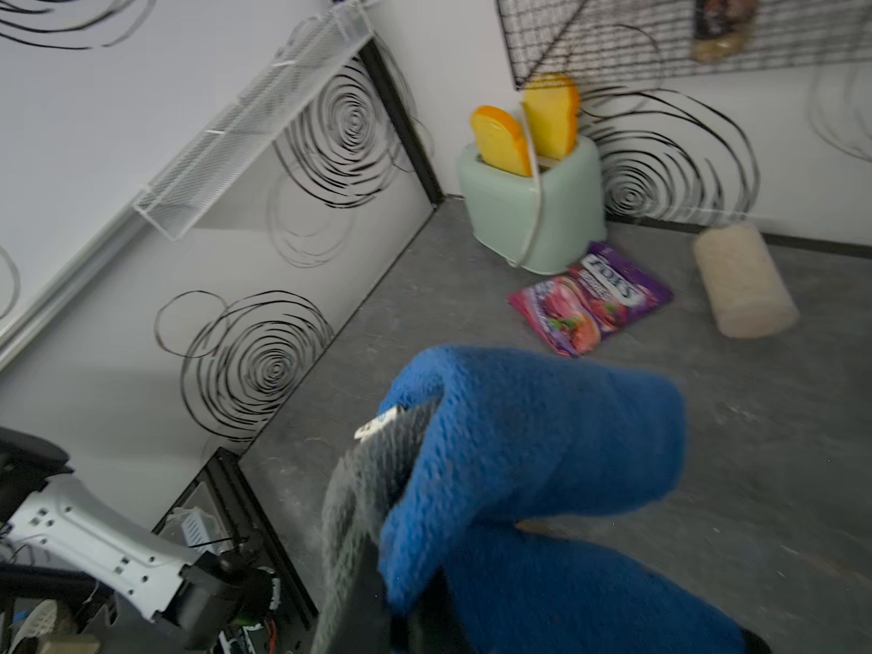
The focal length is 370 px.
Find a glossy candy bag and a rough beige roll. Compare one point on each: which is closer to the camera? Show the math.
Glossy candy bag: at (576, 307), depth ≈ 50.7 cm
Rough beige roll: at (754, 309), depth ≈ 39.2 cm
Compare the depths: 39.2 < 50.7
Closer to the camera: rough beige roll
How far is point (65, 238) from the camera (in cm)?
50.8
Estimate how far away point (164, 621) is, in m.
0.405
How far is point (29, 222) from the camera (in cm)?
48.1
